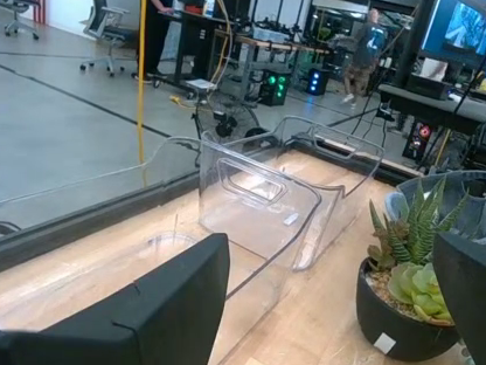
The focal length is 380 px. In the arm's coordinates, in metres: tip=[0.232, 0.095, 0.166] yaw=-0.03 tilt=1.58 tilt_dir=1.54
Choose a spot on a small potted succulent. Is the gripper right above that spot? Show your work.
Small potted succulent: at (418, 280)
Going straight down, the gripper lands: below the image
Error right in the image ≈ 0.118 m
Error up in the image ≈ 0.161 m
Image right, in the arm's axes = (cos(yaw), sin(yaw)) = (cos(-0.03), sin(-0.03)) = (1.000, -0.030)
Image up, in the arm's axes = (-sin(yaw), cos(yaw)) = (0.030, 1.000)
Move = error right × image right + error up × image up = 0.118 × (1.000, -0.030) + 0.161 × (0.030, 1.000) = (0.123, 0.157) m
Goal = tip + move = (0.232, 0.095) + (0.123, 0.157) = (0.355, 0.252) m
Distance to move = √(0.123² + 0.157²) = 0.199 m
Lined up (within 0.02 m)? 0.199 ≥ 0.02, so no
